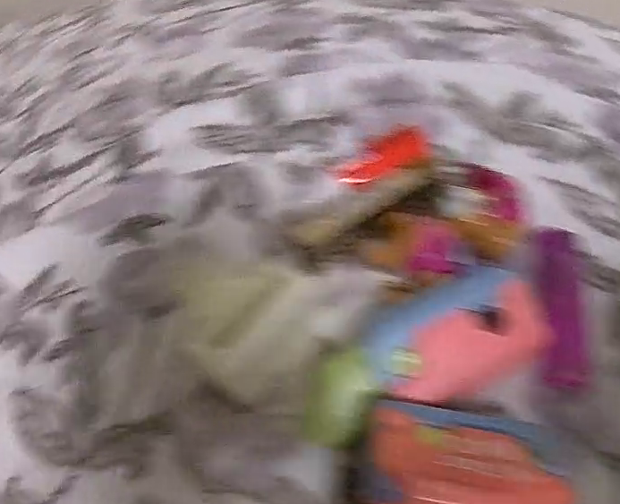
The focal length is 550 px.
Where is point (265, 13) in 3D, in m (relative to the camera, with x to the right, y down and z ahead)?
(-0.047, -0.199, 0.429)

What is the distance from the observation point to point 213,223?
28.4 cm

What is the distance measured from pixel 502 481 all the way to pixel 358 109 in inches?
9.17

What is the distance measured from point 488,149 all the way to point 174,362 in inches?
7.64

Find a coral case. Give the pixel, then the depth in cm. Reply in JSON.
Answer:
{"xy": [470, 354], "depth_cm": 19.5}

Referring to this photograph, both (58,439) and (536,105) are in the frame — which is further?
(536,105)

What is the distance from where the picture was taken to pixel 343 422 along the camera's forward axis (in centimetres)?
19.4

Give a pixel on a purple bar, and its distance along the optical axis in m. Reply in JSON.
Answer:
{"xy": [564, 309], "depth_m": 0.213}

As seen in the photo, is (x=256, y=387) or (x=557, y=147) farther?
(x=557, y=147)

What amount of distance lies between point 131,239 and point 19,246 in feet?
0.272

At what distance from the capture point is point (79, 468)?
214 millimetres

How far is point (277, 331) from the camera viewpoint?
20.9 centimetres

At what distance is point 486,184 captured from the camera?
0.758 feet

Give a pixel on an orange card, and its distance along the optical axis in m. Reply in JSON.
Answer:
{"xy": [470, 483], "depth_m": 0.152}

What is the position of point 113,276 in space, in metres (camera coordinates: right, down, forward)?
(-0.103, 0.007, 0.275)

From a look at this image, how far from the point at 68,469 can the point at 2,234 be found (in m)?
0.178

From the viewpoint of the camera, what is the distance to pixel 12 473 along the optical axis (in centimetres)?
21.8

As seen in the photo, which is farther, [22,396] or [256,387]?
[22,396]

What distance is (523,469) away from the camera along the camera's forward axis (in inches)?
6.21

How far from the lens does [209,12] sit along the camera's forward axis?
0.452 meters
